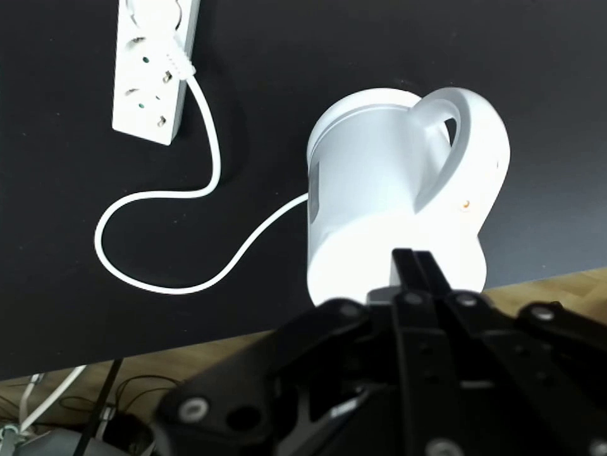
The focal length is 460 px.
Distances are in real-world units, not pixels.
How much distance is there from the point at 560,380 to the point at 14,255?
622mm

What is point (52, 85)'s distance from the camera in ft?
1.41

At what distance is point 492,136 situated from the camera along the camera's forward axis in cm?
27.0

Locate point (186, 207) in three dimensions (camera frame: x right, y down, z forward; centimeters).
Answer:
(-12.6, -2.2, 51.1)

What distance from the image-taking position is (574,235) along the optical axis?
0.51 meters

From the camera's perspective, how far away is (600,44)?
377 millimetres

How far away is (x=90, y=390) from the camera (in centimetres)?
228.7

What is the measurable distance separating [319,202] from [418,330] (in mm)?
238

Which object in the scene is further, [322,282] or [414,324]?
[322,282]

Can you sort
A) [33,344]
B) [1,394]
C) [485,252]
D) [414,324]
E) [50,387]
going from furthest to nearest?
[1,394], [50,387], [33,344], [485,252], [414,324]

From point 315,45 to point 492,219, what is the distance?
0.878 ft

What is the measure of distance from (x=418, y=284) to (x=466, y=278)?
0.570ft

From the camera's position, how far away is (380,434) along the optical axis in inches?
3.23

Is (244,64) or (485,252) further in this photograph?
(485,252)

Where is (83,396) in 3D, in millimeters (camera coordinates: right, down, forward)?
(-1064, 818, 2323)

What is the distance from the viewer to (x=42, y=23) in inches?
15.55

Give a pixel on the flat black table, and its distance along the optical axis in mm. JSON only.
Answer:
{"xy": [588, 126], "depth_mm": 425}

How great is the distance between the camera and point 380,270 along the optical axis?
11.73 inches
